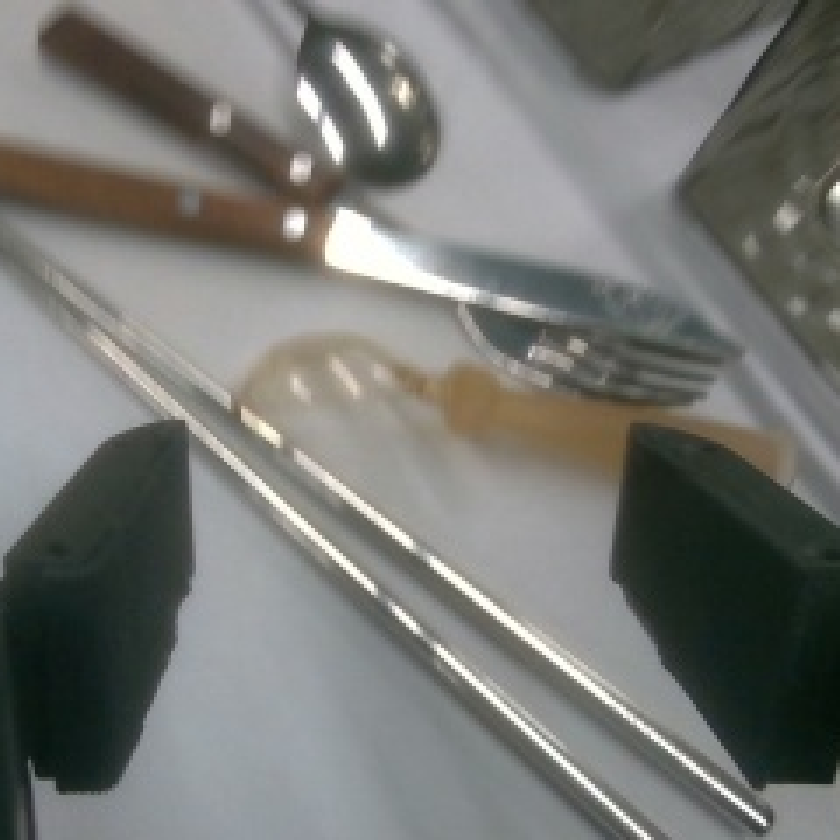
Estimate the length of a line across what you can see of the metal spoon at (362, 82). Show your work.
Actual span ≈ 3.1 cm
Opposite edges: (309, 114), (406, 56)
Apparent span = √((406 - 309)² + (114 - 56)²) = 113 px
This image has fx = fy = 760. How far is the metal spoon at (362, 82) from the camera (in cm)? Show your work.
Distance from the camera = focal length × actual span / apparent span = 760 × 3.1 / 113 = 20.8 cm
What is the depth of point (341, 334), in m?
0.194
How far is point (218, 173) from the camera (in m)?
0.209
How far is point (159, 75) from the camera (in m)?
0.208
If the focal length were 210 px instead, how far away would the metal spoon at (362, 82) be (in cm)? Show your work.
Distance from the camera = focal length × actual span / apparent span = 210 × 3.1 / 113 = 5.8 cm
